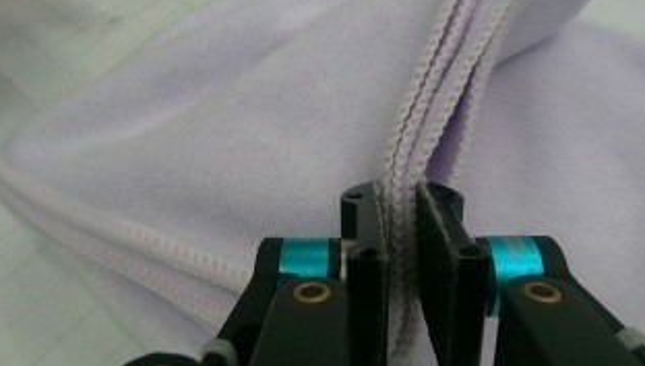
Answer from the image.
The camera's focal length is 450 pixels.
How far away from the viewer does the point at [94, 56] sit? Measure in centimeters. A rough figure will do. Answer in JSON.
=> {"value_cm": 24}
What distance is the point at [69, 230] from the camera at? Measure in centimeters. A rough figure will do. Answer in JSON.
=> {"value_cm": 17}
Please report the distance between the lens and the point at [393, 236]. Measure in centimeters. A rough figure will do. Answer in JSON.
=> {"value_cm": 12}
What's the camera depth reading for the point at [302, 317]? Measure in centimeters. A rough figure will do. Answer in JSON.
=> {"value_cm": 6}
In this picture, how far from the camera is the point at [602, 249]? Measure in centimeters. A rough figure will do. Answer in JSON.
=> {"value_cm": 13}
